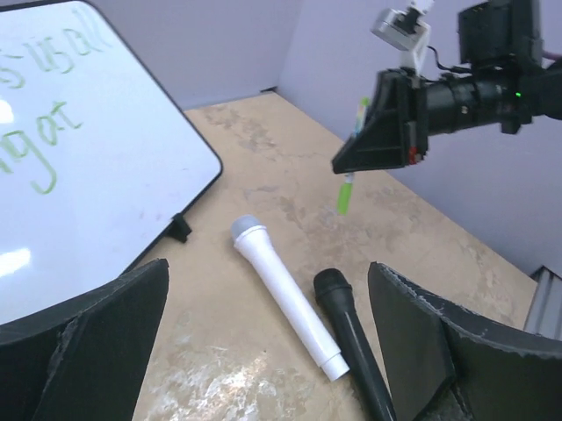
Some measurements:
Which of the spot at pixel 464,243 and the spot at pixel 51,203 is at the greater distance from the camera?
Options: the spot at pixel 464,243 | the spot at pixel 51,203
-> the spot at pixel 464,243
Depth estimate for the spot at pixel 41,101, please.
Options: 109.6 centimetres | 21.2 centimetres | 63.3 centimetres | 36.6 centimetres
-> 36.6 centimetres
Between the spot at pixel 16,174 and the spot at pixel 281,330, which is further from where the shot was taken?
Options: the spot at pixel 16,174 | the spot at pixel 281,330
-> the spot at pixel 281,330
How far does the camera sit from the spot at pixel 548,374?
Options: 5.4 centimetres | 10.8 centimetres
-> 5.4 centimetres
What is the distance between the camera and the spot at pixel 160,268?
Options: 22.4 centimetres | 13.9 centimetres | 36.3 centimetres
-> 13.9 centimetres
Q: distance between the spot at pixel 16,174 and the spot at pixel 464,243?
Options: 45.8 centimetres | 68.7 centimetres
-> 68.7 centimetres
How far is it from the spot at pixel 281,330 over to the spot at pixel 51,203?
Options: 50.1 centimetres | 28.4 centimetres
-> 28.4 centimetres
